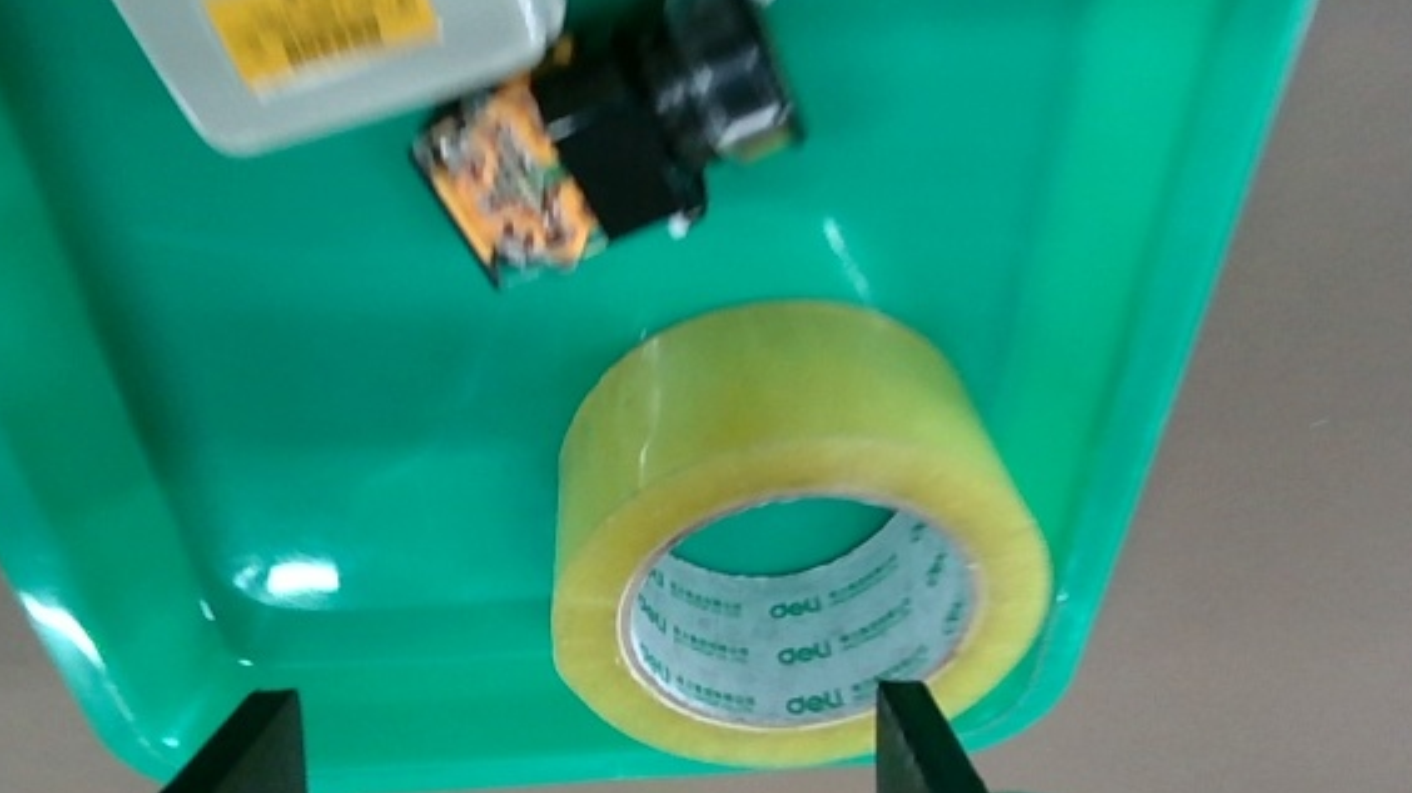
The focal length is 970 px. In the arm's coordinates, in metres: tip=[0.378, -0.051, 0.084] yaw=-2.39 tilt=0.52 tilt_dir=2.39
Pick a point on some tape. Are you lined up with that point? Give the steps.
Tape: pixel (762, 404)
Going straight down, the gripper lands at: (596, 497)
Error right in the picture: about 0.035 m
Error up in the picture: about 0.019 m
Picture right, in the arm's axes = (cos(yaw), sin(yaw)) = (cos(-2.39), sin(-2.39)) = (-0.731, -0.683)
Picture up, in the arm's axes = (-sin(yaw), cos(yaw)) = (0.683, -0.731)
Move = error right * picture right + error up * picture up = 0.035 * (-0.731, -0.683) + 0.019 * (0.683, -0.731) = (-0.013, -0.038) m
Target = tip + move = (0.378, -0.051) + (-0.013, -0.038) = (0.365, -0.089) m
Distance to move = sqrt((-0.013)^2 + (-0.038)^2) = 0.040 m
Lined up (within 0.02 m)? 0.040 >= 0.02, so no
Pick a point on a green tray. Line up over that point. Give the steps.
Green tray: pixel (173, 371)
Going straight down, the gripper lands at: (596, 497)
Error right in the picture: about -0.099 m
Error up in the picture: about 0.012 m
Picture right, in the arm's axes = (cos(yaw), sin(yaw)) = (cos(-2.39), sin(-2.39)) = (-0.731, -0.683)
Picture up, in the arm's axes = (-sin(yaw), cos(yaw)) = (0.683, -0.731)
Move = error right * picture right + error up * picture up = -0.099 * (-0.731, -0.683) + 0.012 * (0.683, -0.731) = (0.081, 0.059) m
Target = tip + move = (0.378, -0.051) + (0.081, 0.059) = (0.459, 0.008) m
Distance to move = sqrt(0.081^2 + 0.059^2) = 0.100 m
Lined up already (within 0.02 m)? 0.100 >= 0.02, so no
